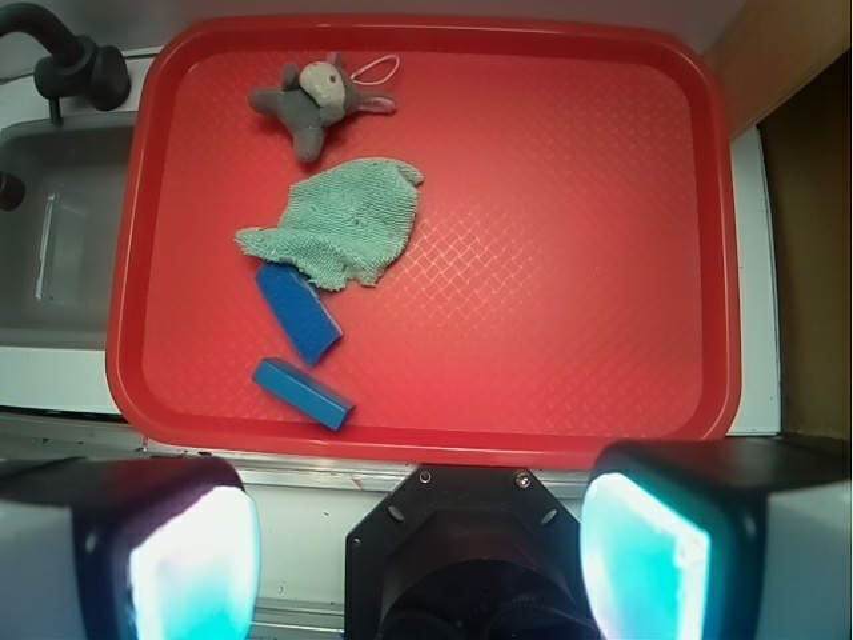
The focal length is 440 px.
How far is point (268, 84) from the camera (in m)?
0.311
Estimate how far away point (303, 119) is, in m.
0.278
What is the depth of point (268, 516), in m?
0.284
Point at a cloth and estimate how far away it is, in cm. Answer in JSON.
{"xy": [344, 227], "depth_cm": 29.0}
